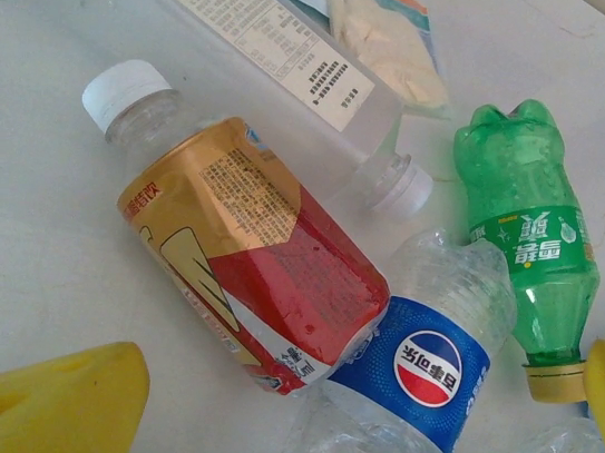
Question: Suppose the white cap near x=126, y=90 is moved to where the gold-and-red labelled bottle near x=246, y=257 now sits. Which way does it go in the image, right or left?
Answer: right

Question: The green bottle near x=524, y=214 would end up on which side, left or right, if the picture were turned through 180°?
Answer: left

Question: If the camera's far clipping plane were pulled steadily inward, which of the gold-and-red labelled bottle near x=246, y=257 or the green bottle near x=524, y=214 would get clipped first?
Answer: the green bottle

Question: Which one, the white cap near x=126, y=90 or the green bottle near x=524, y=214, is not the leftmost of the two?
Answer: the green bottle

